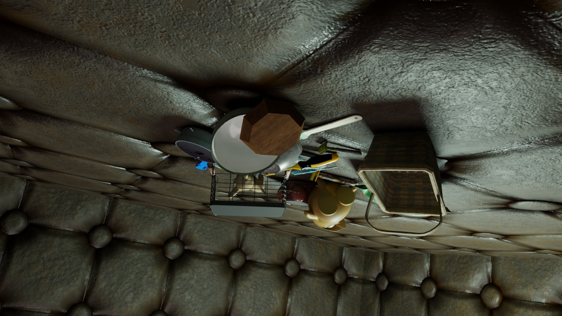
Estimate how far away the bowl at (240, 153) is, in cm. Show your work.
Opposite edges: (226, 113), (261, 172)
True size across the view ≈ 14.3 cm
Size in the image = sqrt((261 - 226)^2 + (172 - 113)^2) = 69 px
Focal length ≈ 400 px
Depth = focal length * true size / size in the image = 400 * 14.3 / 69 = 82.9 cm
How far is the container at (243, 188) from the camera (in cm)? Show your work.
Opposite edges: (210, 190), (285, 193)
True size across the view ≈ 21.8 cm
Size in the image = sqrt((285 - 210)^2 + (193 - 190)^2) = 75 px
Depth = focal length * true size / size in the image = 400 * 21.8 / 75 = 116.3 cm
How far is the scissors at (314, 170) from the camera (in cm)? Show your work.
Opposite edges: (291, 173), (337, 167)
True size across the view ≈ 12.5 cm
Size in the image = sqrt((337 - 291)^2 + (173 - 167)^2) = 46 px
Depth = focal length * true size / size in the image = 400 * 12.5 / 46 = 108.7 cm
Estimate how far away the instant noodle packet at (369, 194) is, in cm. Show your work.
Opposite edges: (355, 186), (450, 211)
True size across the view ≈ 27.6 cm
Size in the image = sqrt((450 - 355)^2 + (211 - 186)^2) = 98 px
Depth = focal length * true size / size in the image = 400 * 27.6 / 98 = 112.7 cm
